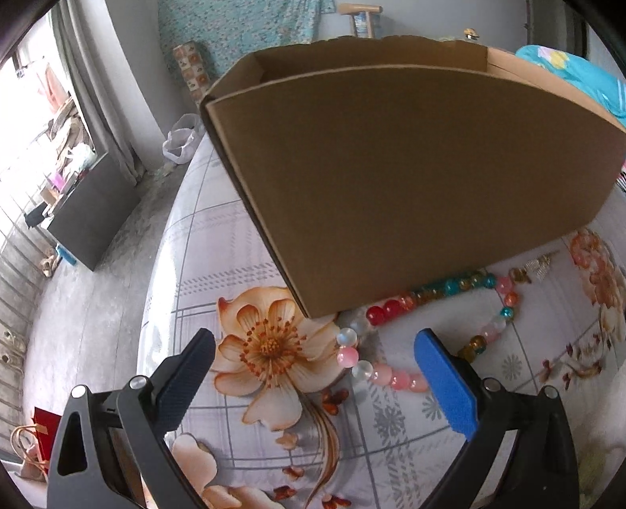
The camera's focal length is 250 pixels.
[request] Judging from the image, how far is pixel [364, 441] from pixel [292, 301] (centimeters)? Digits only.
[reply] 7.4
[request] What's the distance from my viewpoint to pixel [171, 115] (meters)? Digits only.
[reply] 1.347
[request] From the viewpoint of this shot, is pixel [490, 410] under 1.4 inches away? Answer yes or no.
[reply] No
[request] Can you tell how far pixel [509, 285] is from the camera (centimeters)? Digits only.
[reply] 9.9
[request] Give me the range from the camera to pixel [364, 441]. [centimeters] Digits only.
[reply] 7.5
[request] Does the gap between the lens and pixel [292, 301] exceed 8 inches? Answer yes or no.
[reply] No
